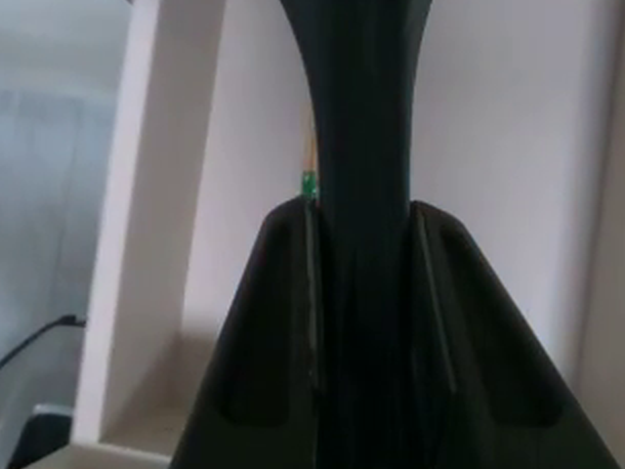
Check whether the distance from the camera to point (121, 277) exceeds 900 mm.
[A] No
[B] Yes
[A]
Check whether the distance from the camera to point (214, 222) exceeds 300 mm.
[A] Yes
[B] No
[A]
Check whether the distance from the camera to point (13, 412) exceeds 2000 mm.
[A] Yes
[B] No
[B]
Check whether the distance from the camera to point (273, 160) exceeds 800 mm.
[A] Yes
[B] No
[B]
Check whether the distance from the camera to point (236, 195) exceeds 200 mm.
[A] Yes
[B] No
[A]
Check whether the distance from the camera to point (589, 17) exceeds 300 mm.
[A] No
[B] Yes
[B]
